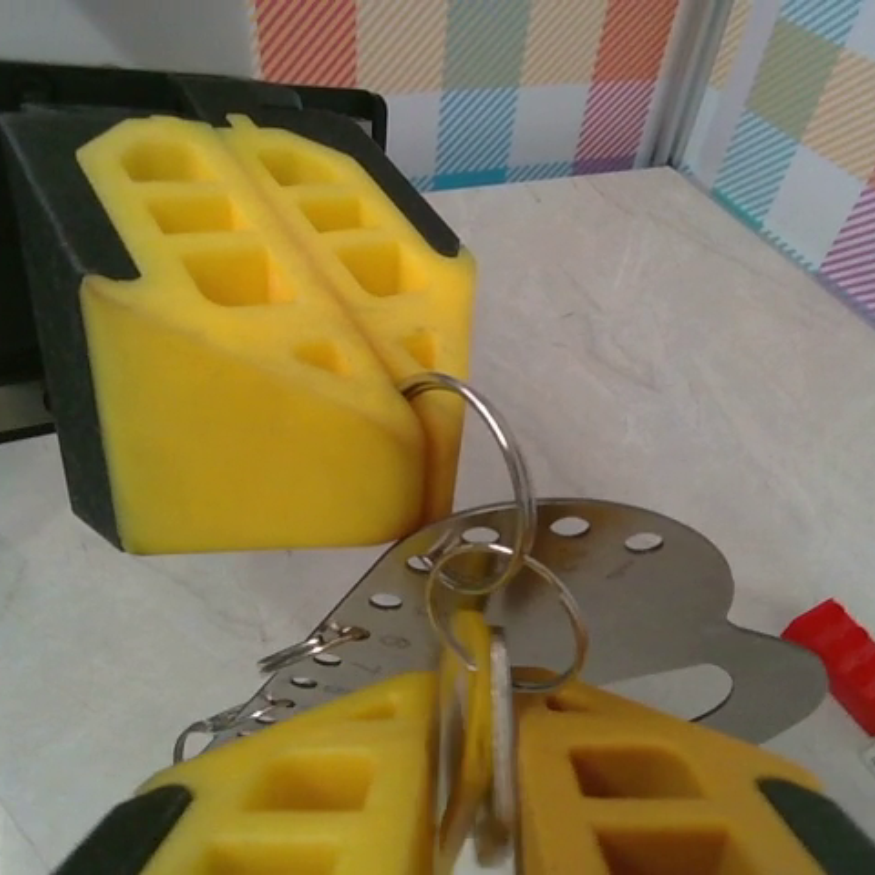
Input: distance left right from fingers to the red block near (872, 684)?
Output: Right 20.6 centimeters.
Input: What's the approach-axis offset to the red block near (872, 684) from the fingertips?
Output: 20.1 centimeters.
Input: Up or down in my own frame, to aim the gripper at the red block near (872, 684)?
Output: Down.
